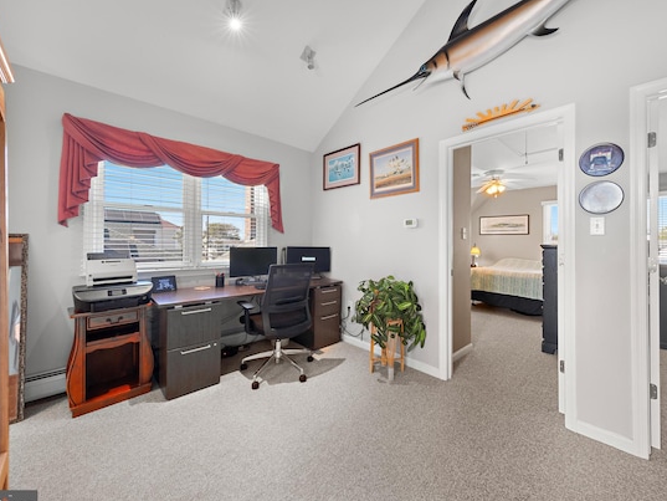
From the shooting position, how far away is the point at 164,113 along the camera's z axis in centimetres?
293

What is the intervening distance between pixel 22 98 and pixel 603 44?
4055mm

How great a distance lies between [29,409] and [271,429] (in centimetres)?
185

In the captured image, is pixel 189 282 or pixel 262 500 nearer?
pixel 262 500

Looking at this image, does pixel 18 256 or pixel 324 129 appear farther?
pixel 324 129

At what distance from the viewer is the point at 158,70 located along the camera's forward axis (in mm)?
2628

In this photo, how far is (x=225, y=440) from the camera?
184 centimetres

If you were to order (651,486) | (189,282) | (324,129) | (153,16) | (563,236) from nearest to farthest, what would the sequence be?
(651,486) < (563,236) < (153,16) < (189,282) < (324,129)

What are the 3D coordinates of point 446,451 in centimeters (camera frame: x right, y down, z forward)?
(68, 119, 165)

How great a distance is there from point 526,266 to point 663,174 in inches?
98.3

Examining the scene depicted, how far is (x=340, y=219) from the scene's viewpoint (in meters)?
3.62

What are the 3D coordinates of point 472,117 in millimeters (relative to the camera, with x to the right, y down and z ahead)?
(1152, -1088, 2301)

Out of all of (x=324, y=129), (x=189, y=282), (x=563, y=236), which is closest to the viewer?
(x=563, y=236)

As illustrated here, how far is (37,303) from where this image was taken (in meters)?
2.40

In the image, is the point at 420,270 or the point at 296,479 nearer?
the point at 296,479

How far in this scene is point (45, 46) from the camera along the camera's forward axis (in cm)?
227

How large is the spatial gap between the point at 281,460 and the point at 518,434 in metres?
1.49

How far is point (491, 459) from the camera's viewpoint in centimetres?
158

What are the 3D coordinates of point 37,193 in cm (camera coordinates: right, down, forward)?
(-230, -45, 240)

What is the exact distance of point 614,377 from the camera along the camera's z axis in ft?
5.46

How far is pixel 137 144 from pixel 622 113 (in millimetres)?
3650

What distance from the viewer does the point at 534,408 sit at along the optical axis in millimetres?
2028

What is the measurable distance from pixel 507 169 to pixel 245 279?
4726 millimetres
